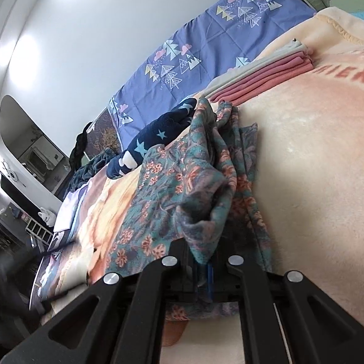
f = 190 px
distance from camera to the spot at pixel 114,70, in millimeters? 1166 mm.
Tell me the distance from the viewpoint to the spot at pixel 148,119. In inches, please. 44.9 in.
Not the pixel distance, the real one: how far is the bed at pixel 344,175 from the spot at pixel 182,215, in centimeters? 11.0 cm.
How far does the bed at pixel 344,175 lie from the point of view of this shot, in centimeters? 9.1 cm.
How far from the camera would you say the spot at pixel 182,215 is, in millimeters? 93 mm.
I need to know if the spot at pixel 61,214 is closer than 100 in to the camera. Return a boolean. True
